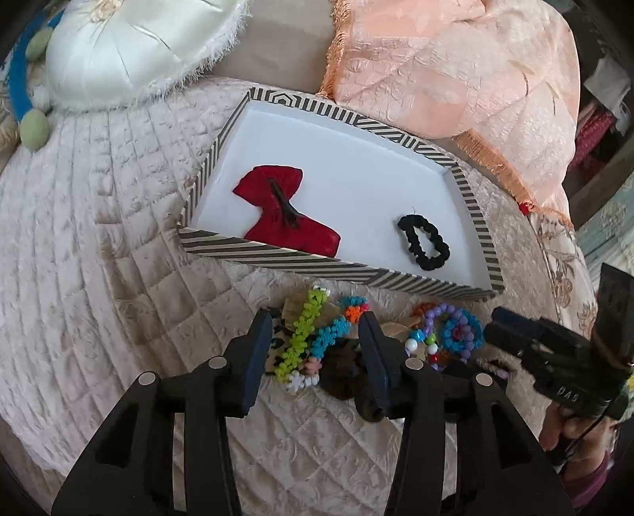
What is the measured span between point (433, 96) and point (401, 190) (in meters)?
0.24

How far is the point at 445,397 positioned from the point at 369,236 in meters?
0.18

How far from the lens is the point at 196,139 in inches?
9.05

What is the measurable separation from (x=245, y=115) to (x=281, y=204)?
0.17 meters

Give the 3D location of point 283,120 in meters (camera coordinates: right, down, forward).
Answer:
(-0.040, -0.183, 0.282)

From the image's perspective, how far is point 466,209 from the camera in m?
0.30

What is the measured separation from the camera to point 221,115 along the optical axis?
0.26 metres

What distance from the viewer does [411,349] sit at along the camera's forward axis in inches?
6.37

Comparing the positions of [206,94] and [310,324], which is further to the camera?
[206,94]

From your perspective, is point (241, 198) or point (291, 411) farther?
point (241, 198)

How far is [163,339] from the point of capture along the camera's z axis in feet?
0.45

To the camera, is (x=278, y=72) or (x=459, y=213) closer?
(x=459, y=213)

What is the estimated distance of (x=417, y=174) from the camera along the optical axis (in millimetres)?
321

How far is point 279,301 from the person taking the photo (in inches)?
7.00

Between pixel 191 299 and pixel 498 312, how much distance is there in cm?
26.5

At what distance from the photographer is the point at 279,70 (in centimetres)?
35.7

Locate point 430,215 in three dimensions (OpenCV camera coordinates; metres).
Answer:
(0.149, -0.057, 0.283)

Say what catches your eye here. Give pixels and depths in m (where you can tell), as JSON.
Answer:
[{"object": "quilted bedspread", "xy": [99, 238]}, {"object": "black scrunchie", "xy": [424, 242]}, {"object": "green spiky bracelet", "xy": [303, 334]}, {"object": "peach blanket", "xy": [456, 72], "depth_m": 0.290}, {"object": "red bow", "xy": [285, 210], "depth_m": 0.191}, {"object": "striped tray", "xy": [317, 262], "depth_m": 0.171}]
